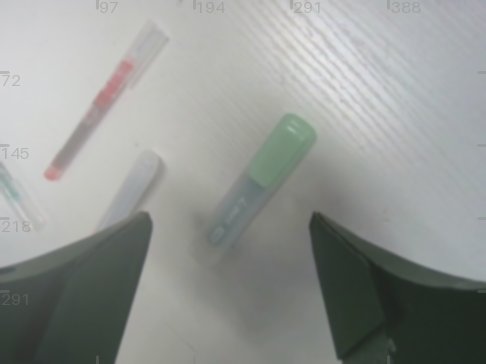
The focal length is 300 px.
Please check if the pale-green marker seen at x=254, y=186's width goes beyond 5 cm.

No.

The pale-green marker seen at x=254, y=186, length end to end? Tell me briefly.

Around 12.3 cm, longest side.

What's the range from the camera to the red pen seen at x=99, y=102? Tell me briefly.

About 20.3 cm from the camera.

